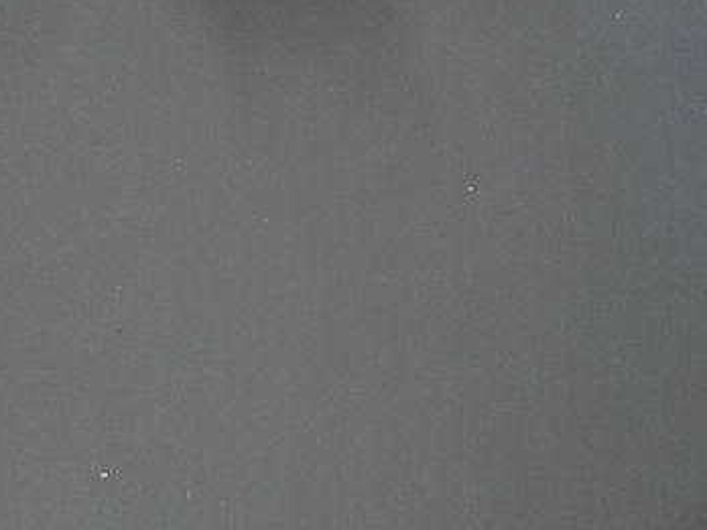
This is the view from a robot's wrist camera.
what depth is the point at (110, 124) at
Roughly 41.4 cm.

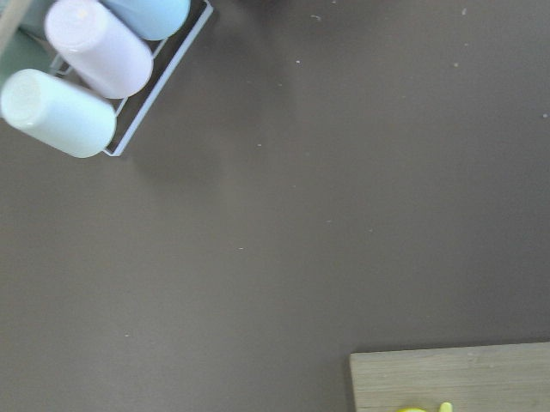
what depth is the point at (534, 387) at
Roughly 38.4 cm.

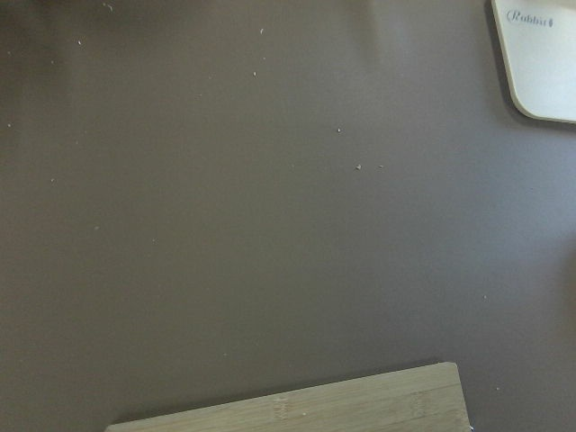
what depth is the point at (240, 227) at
Roughly 35.2 cm.

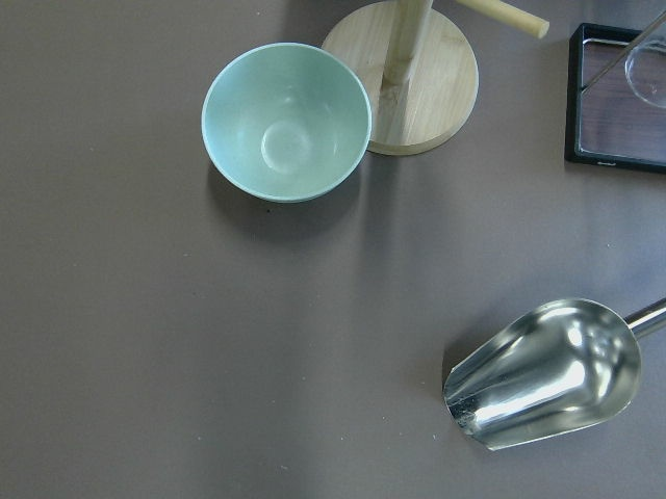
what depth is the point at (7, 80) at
Roughly 44.5 cm.

